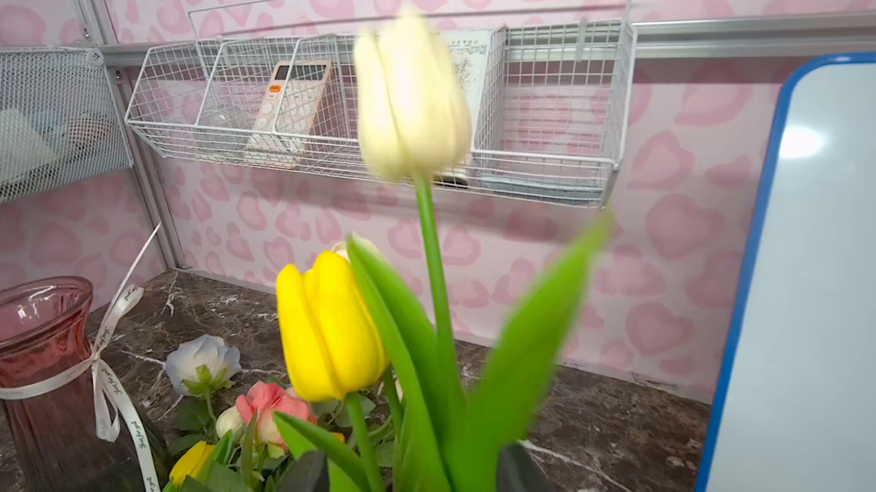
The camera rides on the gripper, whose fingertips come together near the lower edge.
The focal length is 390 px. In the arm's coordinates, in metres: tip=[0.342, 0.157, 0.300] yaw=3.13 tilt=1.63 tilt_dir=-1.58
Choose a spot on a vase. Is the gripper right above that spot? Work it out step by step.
Vase: at (17, 339)
Spot straight below the gripper: below the image
Gap right in the image ≈ -0.285 m
Gap up in the image ≈ 0.162 m
Image right, in the arm's axes = (cos(yaw), sin(yaw)) = (cos(3.13), sin(3.13)) = (-1.000, 0.012)
Image up, in the arm's axes = (-sin(yaw), cos(yaw)) = (-0.012, -1.000)
Move = gap right × image right + gap up × image up = -0.285 × (-1.000, 0.012) + 0.162 × (-0.012, -1.000) = (0.283, -0.165) m
New position = tip + move = (0.342, 0.157) + (0.283, -0.165) = (0.625, -0.008) m
Length of the move = √(0.283² + (-0.165)²) = 0.328 m
Lined up (within 0.02 m)? 0.328 ≥ 0.02, so no
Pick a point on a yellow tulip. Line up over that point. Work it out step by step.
Yellow tulip: at (202, 447)
Spot straight below the gripper: below the image
Gap right in the image ≈ -0.231 m
Gap up in the image ≈ 0.230 m
Image right, in the arm's axes = (cos(yaw), sin(yaw)) = (cos(3.13), sin(3.13)) = (-1.000, 0.012)
Image up, in the arm's axes = (-sin(yaw), cos(yaw)) = (-0.012, -1.000)
Move = gap right × image right + gap up × image up = -0.231 × (-1.000, 0.012) + 0.230 × (-0.012, -1.000) = (0.228, -0.233) m
New position = tip + move = (0.342, 0.157) + (0.228, -0.233) = (0.570, -0.076) m
Length of the move = √(0.228² + (-0.233)²) = 0.326 m
Lined up before moving (within 0.02 m)? 0.326 ≥ 0.02, so no
